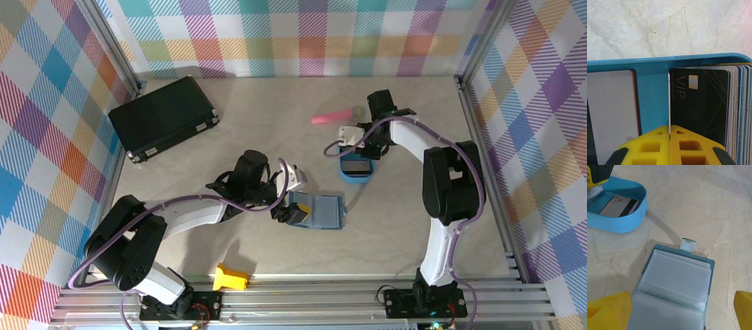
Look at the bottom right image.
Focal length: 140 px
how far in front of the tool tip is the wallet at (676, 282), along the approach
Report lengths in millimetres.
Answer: 84 millimetres.
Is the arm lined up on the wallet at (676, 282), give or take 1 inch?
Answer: No.
